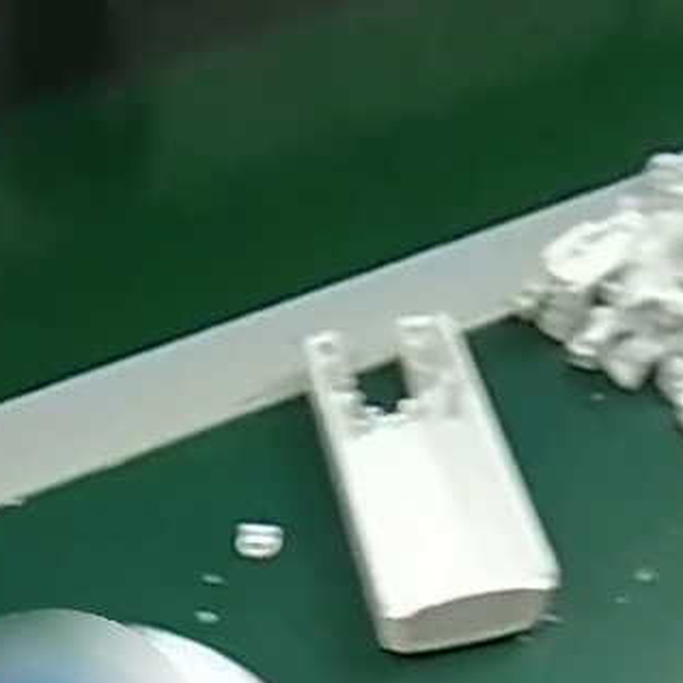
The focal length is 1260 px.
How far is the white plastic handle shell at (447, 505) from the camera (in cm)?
36.5
